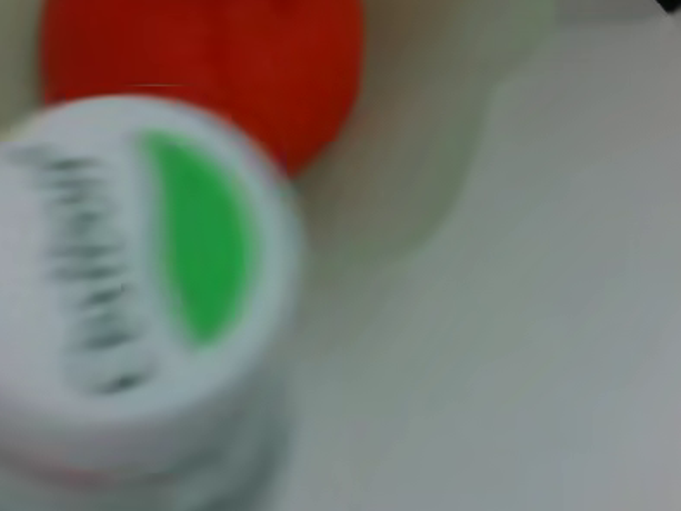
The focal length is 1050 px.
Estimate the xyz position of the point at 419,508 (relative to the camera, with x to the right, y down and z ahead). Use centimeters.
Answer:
(2.0, 6.5, 27.1)

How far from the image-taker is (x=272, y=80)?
0.262m

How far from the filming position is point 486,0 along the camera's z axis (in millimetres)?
296

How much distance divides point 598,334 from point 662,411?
1.06 inches

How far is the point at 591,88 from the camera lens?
0.336 metres

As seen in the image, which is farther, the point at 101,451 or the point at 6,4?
the point at 6,4

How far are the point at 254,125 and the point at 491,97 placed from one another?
92 mm

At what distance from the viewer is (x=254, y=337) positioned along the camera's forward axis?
91 mm

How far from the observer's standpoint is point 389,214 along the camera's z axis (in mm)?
301

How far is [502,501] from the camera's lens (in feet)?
0.907

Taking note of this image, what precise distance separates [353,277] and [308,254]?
0.046 feet

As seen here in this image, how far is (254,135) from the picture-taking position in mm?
266

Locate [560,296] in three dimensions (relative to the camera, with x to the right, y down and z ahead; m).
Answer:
(0.062, 0.012, 0.304)

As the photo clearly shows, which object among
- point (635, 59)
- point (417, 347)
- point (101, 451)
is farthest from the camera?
point (635, 59)

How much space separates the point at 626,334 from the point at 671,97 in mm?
84

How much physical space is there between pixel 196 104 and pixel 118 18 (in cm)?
2.7

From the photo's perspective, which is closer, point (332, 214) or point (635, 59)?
point (332, 214)

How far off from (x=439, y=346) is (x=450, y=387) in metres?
0.012

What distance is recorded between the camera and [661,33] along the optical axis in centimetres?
35.2

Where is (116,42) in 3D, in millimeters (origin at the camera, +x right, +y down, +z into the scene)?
(-54, -51, 253)

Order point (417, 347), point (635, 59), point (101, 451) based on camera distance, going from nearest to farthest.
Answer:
point (101, 451), point (417, 347), point (635, 59)

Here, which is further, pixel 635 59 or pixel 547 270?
pixel 635 59

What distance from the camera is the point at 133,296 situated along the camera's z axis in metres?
0.089
